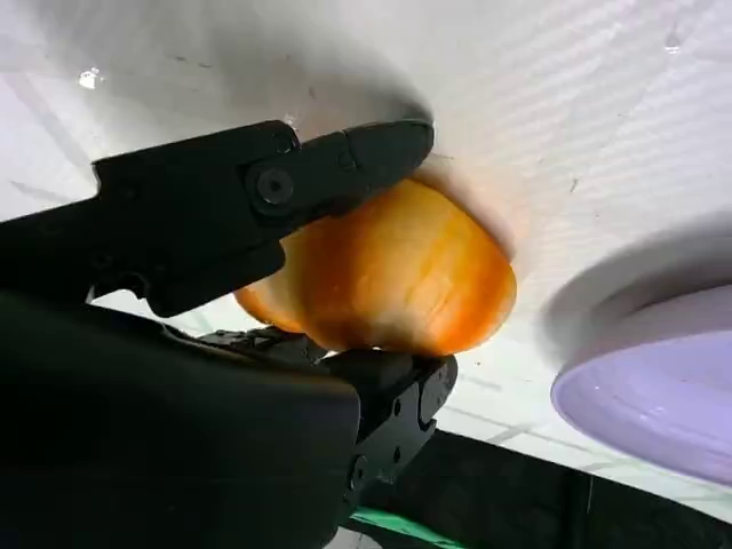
The actual distance between the spot at pixel (506, 475) and the spot at pixel (32, 71) is close to 71.9 cm.
The spot at pixel (255, 175) is at a depth of 8.0 cm.
Relative to the camera, the spot at pixel (518, 253) sits at a depth of 16.6 cm.
In the depth comparison of the spot at pixel (570, 185) and the spot at pixel (506, 475), the closer one is the spot at pixel (570, 185).
A string stretched from the spot at pixel (646, 183) to the spot at pixel (263, 60) would measure 11.1 cm.
Between the spot at pixel (263, 60) and the spot at pixel (32, 71), the object deeper in the scene is the spot at pixel (32, 71).
In this image, the depth of the spot at pixel (646, 183) is roughly 12.2 cm.
